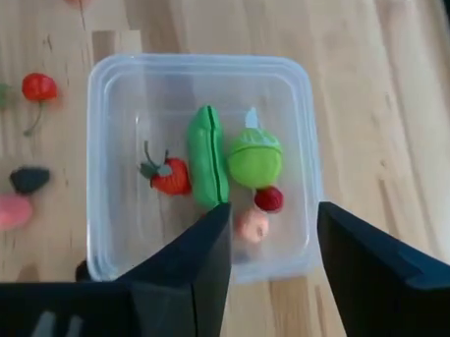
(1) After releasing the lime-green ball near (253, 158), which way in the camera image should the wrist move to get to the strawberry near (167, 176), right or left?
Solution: Left.
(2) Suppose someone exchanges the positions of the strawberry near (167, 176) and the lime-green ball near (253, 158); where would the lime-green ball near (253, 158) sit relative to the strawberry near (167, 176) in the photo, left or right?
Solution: Left.
